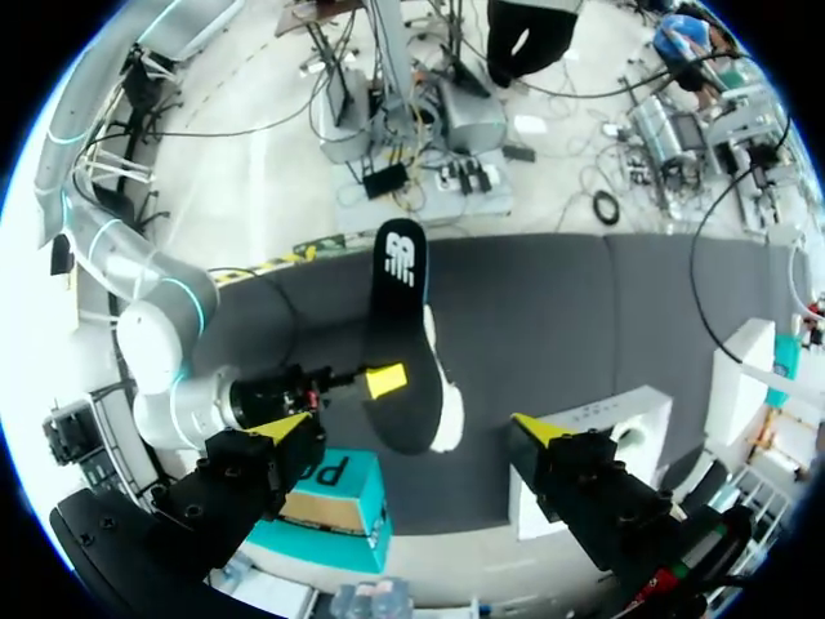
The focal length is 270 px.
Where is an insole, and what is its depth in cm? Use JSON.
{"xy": [398, 323], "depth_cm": 27.5}
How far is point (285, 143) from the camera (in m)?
1.24
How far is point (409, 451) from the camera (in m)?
0.28
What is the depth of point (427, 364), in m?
0.28
